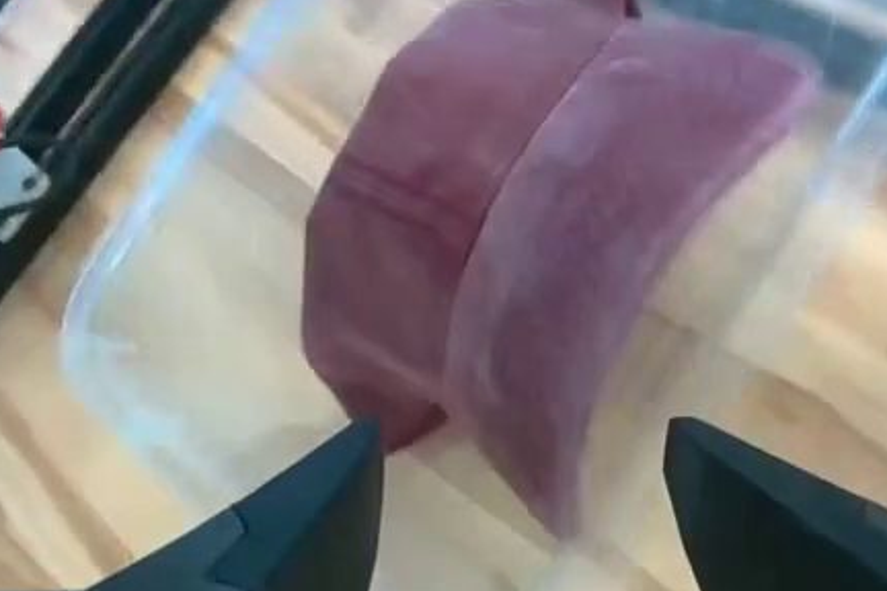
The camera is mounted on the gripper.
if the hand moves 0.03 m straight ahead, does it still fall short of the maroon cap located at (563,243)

Yes

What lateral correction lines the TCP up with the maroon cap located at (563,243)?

My estimate is 0.01 m to the right.

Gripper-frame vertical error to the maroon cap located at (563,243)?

Move 0.02 m up.

